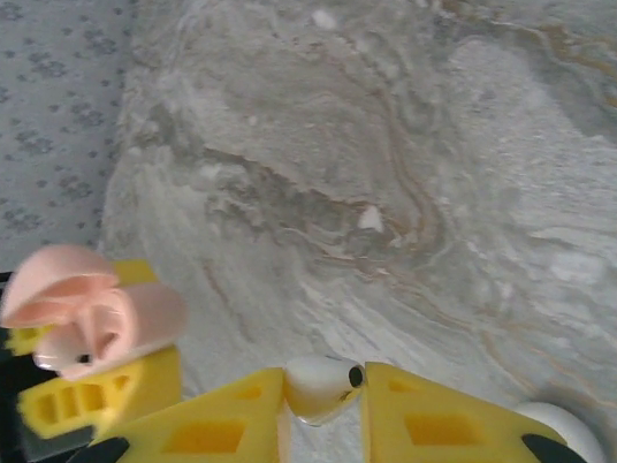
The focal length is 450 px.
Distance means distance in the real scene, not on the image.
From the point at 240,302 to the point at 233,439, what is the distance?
1.157 feet

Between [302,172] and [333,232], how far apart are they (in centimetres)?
6.3

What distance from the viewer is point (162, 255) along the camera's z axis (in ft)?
1.77

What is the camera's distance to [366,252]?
1.035ft

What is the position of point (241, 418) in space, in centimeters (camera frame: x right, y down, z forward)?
(-1.0, 2.9, 7.1)

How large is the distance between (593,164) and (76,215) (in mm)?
723

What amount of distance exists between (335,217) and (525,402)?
0.572 feet

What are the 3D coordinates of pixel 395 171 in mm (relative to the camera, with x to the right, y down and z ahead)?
(59, -41, 303)

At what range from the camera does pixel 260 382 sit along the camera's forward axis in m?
0.08

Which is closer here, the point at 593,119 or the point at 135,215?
the point at 593,119

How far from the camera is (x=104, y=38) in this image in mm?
706

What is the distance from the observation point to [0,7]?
2.015 ft

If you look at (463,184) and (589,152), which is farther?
(463,184)

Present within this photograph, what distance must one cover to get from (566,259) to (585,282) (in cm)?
1.4

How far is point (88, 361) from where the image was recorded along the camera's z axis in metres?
0.14

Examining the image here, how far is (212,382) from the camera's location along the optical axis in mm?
442

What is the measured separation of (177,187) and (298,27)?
23.8 centimetres

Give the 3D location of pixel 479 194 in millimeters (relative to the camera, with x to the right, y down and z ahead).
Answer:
(99, -22, 258)

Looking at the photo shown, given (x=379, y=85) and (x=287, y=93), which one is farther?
(x=287, y=93)

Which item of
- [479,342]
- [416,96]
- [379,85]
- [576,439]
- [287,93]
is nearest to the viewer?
[576,439]

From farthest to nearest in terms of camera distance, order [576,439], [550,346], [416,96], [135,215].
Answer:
[135,215] → [416,96] → [550,346] → [576,439]

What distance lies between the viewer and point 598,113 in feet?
0.71

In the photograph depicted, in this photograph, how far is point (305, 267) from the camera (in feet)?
1.18
